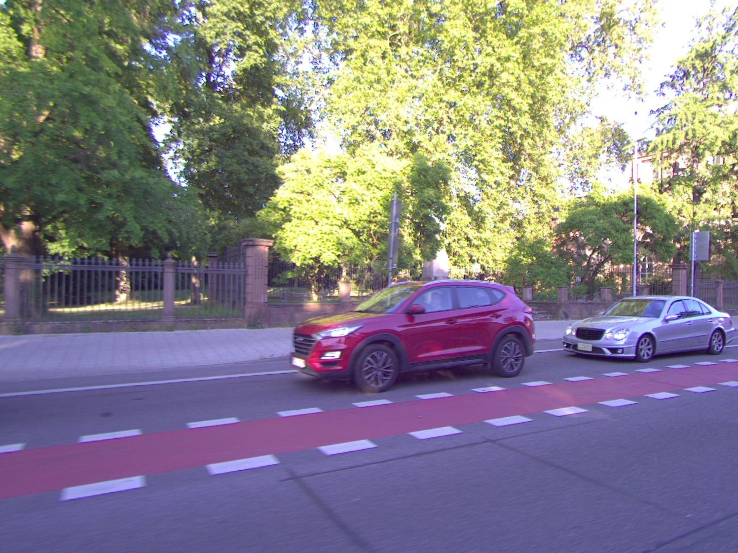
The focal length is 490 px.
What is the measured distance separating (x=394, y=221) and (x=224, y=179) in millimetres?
16083

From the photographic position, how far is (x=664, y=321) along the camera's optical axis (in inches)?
413

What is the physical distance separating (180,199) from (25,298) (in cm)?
546

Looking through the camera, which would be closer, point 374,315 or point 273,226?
point 374,315

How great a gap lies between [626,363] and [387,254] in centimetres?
676

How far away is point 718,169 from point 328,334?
3181 cm

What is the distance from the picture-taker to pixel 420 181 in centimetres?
1719

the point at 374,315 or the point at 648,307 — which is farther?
the point at 648,307

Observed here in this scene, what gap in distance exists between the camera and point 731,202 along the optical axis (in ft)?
101

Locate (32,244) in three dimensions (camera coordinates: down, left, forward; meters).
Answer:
(-0.95, 10.54, 15.75)

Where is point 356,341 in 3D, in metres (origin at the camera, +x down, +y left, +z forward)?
(0.91, 0.17, 7.05)

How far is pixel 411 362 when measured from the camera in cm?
759

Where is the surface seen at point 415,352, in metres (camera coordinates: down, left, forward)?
(1.14, -0.73, 7.53)

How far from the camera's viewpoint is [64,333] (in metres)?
12.8

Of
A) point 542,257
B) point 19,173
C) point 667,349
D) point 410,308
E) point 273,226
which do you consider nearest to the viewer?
point 410,308

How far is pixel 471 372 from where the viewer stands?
339 inches

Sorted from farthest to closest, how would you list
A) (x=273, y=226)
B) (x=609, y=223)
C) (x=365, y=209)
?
(x=609, y=223), (x=273, y=226), (x=365, y=209)

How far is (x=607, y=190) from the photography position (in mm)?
26953

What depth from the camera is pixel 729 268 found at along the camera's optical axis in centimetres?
3690

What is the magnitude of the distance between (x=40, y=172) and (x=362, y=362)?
10.8 m

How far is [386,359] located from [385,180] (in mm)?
10179

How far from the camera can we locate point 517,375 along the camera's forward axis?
8.23 meters

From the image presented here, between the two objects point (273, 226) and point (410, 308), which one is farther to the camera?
point (273, 226)
